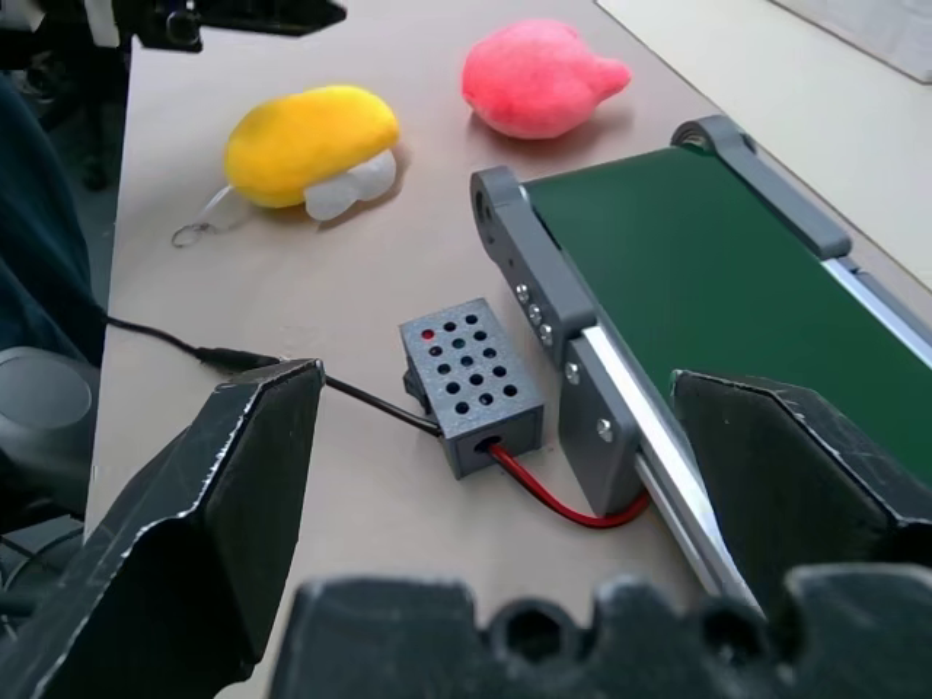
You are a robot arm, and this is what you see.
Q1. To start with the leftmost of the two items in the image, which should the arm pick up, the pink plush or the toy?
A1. the toy

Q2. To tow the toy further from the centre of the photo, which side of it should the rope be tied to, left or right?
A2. left

